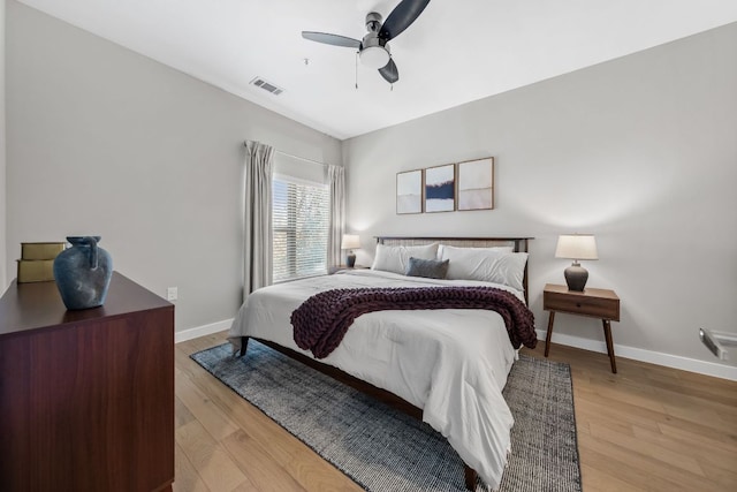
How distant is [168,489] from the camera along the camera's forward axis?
37.9 inches

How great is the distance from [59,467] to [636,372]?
11.4ft

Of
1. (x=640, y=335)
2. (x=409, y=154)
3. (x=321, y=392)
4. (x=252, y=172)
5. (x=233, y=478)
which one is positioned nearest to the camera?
(x=233, y=478)

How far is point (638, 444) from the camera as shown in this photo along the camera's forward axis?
1523 millimetres

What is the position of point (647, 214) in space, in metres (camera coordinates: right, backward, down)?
(2.50, -2.47, -0.28)

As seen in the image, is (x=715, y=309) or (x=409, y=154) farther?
(x=409, y=154)

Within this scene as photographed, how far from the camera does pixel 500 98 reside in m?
3.18

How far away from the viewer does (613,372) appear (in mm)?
2287

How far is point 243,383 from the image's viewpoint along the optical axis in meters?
2.09

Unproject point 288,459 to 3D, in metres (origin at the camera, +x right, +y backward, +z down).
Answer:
(-0.42, -1.44, 1.11)

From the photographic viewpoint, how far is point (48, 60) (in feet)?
6.97

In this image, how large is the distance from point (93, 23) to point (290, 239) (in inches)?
104

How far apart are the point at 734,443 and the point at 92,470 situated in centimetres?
296

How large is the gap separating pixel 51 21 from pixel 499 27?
3.49 meters

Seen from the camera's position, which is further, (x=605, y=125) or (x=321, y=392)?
(x=605, y=125)

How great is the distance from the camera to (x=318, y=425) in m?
1.67

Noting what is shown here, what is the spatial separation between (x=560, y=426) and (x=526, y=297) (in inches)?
62.4

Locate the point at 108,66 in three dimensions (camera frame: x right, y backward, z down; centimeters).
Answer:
(-225, -239, -156)

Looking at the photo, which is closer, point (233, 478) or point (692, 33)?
point (233, 478)

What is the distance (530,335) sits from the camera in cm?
195

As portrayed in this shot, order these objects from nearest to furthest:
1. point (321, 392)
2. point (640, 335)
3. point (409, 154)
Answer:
1. point (321, 392)
2. point (640, 335)
3. point (409, 154)

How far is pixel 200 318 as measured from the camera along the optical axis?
3025 millimetres

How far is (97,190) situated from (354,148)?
3.28 metres
